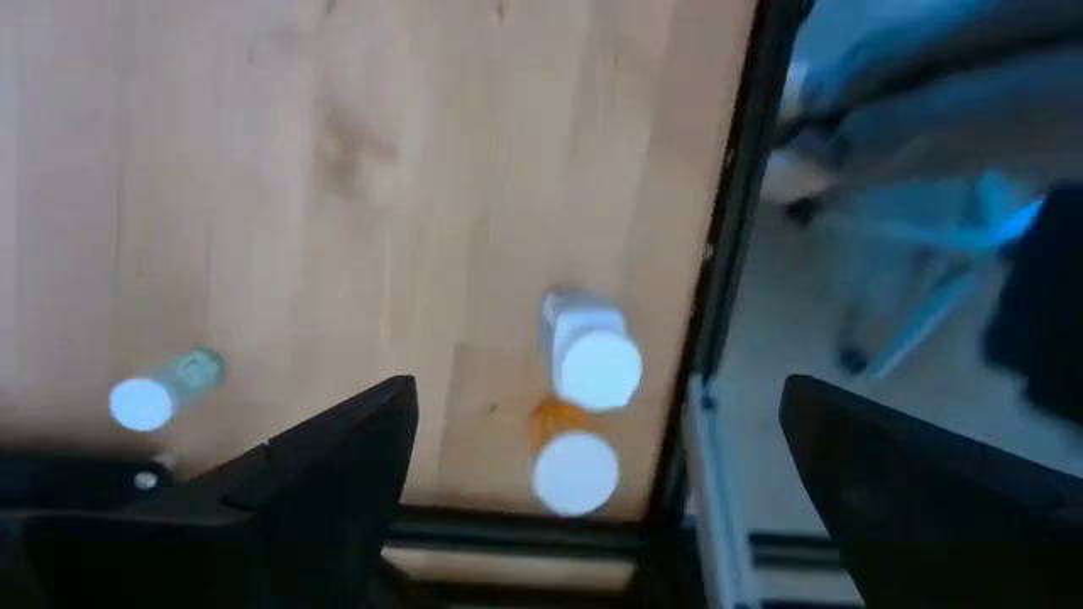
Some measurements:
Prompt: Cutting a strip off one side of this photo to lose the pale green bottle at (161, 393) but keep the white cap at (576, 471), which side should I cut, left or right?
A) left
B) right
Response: A

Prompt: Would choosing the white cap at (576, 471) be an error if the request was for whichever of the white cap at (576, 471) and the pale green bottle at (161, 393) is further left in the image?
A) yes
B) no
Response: A

